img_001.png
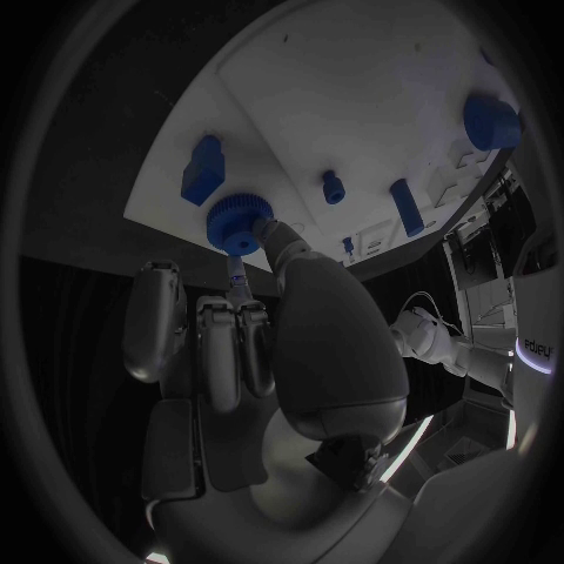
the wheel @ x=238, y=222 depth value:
11.8 cm
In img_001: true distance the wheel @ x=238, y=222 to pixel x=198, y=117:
7.0 cm
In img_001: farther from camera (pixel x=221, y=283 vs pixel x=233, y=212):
pixel x=221, y=283
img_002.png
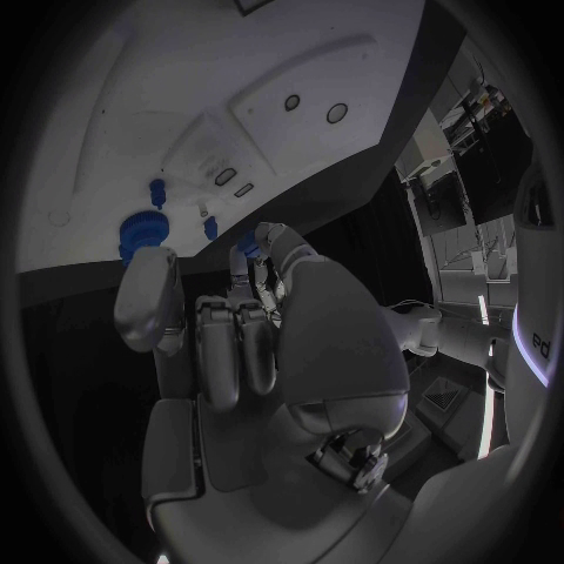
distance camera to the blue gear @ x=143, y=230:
13.2 cm
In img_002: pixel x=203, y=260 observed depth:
37.9 cm
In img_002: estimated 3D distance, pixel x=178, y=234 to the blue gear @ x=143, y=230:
7.6 cm
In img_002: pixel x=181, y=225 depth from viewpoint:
19.0 cm
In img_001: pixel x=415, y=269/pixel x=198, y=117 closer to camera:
pixel x=198, y=117
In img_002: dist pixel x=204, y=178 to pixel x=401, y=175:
174.6 cm
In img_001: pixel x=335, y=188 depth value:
8.5 cm
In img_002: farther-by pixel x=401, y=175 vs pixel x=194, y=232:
88.2 cm
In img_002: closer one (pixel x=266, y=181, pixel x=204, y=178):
pixel x=204, y=178
